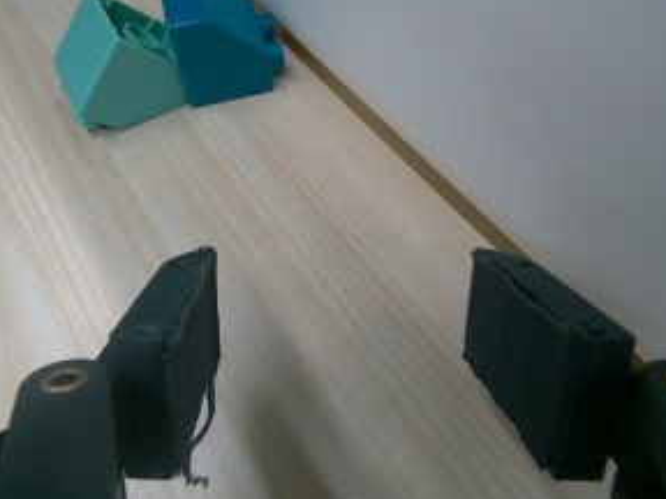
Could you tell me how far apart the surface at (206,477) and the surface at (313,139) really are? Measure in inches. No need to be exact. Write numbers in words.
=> Four inches
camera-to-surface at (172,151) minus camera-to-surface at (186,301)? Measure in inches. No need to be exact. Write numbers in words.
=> Three inches
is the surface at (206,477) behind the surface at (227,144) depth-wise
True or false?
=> False
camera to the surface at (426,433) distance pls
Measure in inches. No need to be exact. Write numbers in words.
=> Five inches
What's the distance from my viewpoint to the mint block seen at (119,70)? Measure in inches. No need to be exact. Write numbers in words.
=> Six inches
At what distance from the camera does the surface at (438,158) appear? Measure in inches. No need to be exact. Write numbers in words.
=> Six inches
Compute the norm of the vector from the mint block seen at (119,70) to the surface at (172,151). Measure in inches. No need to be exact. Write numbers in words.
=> One inch
